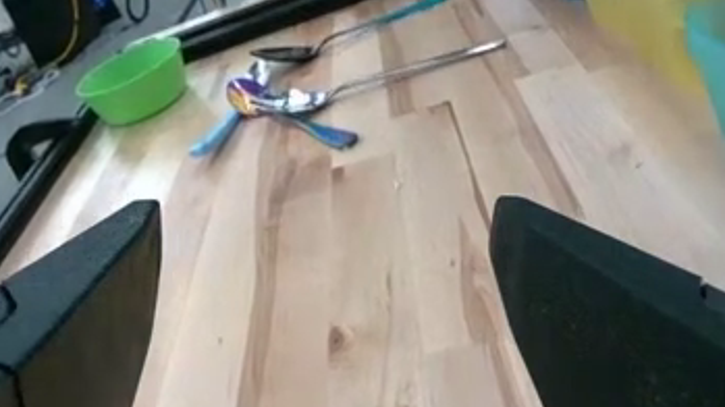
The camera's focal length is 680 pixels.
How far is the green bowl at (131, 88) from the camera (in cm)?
70.6
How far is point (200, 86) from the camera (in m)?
0.719
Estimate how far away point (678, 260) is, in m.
0.283
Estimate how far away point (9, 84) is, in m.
4.382
